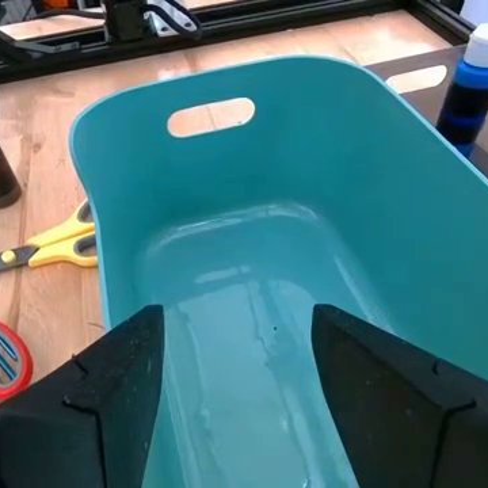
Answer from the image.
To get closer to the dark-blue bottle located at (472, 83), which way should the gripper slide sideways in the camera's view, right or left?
Right.
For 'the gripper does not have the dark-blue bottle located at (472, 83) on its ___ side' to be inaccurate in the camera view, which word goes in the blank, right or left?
Right.
